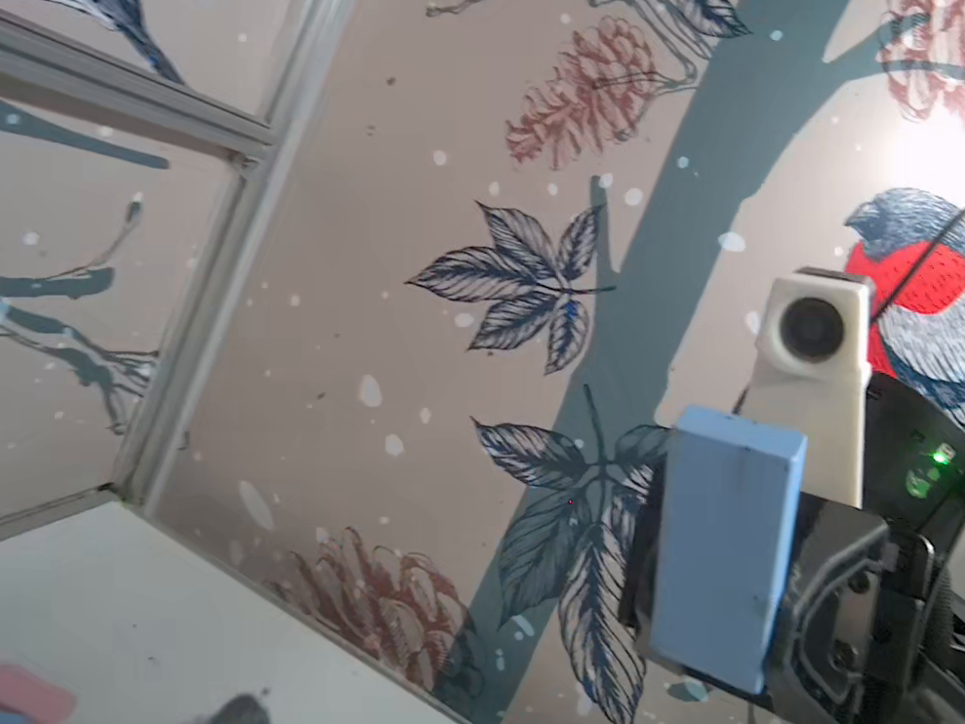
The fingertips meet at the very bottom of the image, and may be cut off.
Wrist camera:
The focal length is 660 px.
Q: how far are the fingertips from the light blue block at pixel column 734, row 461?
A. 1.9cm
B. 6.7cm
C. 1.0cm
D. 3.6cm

B

